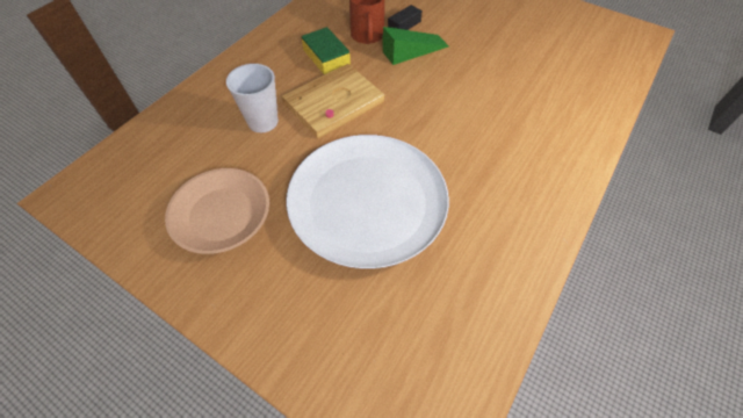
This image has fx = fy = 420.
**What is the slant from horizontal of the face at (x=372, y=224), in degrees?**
0

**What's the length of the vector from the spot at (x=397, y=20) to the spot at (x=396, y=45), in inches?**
4.0

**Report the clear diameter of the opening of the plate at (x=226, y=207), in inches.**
5.4

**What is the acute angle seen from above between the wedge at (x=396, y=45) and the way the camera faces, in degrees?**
63

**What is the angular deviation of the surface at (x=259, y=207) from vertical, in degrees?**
58

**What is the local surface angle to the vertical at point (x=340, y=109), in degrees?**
89

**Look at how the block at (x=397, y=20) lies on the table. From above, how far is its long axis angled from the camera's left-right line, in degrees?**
44

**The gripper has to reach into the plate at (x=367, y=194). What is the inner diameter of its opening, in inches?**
9.1

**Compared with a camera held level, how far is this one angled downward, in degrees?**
57

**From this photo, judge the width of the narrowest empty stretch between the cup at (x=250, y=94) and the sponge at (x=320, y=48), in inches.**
4.9

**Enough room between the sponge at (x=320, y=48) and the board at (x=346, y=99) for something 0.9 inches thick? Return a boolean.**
False

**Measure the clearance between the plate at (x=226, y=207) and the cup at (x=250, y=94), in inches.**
3.6

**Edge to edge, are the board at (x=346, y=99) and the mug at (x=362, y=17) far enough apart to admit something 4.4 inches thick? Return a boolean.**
False

